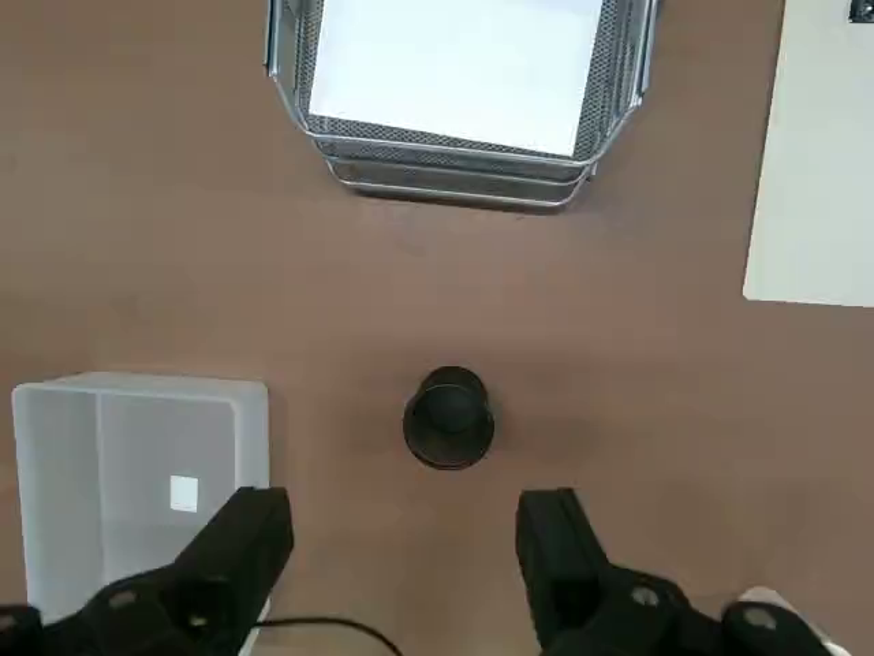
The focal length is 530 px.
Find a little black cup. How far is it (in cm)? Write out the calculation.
Location: (448, 417)
Edges: (449, 366), (449, 469)
Apparent size = 469 - 366 = 103 px
Real size: about 11.3 cm
Distance from the camera = focal length * real size / apparent size = 530 * 11.3 / 103 = 58.1 cm
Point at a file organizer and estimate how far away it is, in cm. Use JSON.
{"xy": [451, 171], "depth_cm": 47.1}
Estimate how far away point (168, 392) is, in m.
0.541
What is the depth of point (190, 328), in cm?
62.0
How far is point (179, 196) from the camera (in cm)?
59.7
